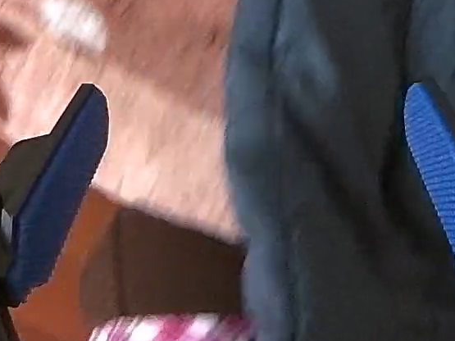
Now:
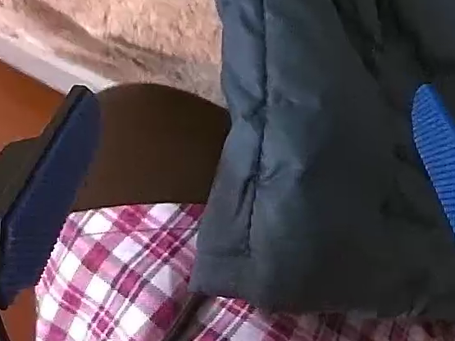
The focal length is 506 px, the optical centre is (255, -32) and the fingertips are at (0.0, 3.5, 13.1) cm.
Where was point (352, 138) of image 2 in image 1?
out of view
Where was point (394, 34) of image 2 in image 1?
[398, 224]
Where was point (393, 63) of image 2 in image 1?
[398, 251]
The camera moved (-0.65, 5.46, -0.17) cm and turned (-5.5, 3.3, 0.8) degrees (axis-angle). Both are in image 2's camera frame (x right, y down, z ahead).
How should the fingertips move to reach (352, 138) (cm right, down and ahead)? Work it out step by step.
Same point in image 1: out of view, so can't triangulate
Depth by eye: about 13.8 cm
Right of the camera: about 2.8 cm
Down from the camera: about 4.9 cm
From the fingertips = (right, down, depth) - fingertips = (2.8, 4.9, 13.8) - (0.0, 3.5, 13.1) = (2.8, 1.4, 0.7) cm
Between the fingers? maybe
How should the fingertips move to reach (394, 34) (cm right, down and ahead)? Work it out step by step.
Same point in image 1: (398, 224)
Lens distortion: too large to triangulate
Depth by eye: about 17.6 cm
Right of the camera: about 5.0 cm
Down from the camera: about 2.4 cm
From the fingertips = (right, down, depth) - fingertips = (5.0, 2.4, 17.6) - (0.0, 3.5, 13.1) = (5.0, -1.1, 4.5) cm
Between the fingers? no
